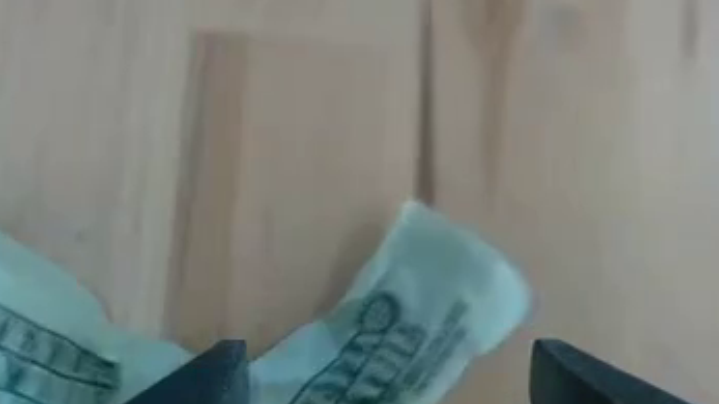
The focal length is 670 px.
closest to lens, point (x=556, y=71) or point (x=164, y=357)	Point (x=164, y=357).
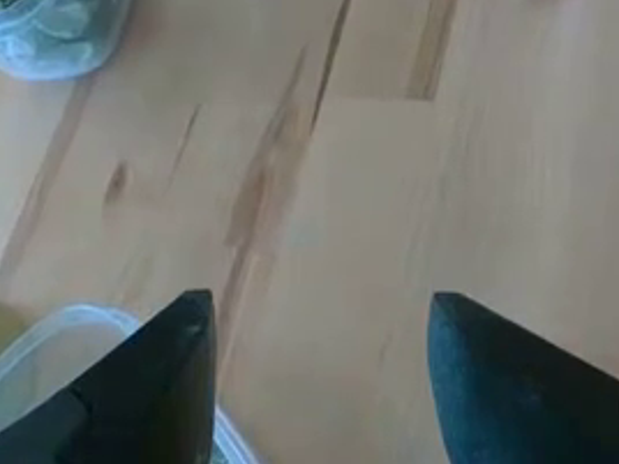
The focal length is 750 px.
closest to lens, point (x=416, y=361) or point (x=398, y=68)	Point (x=416, y=361).
